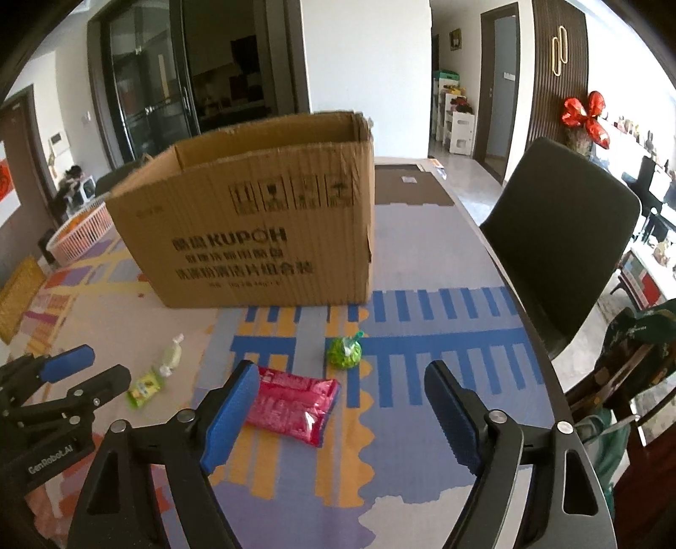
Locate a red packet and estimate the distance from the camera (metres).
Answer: (295, 405), 0.164m
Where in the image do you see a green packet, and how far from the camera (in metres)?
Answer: (143, 388), 0.170m
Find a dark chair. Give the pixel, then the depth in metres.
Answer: (562, 248), 0.412m
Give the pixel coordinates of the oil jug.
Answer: not in view
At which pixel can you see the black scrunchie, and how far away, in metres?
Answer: not visible
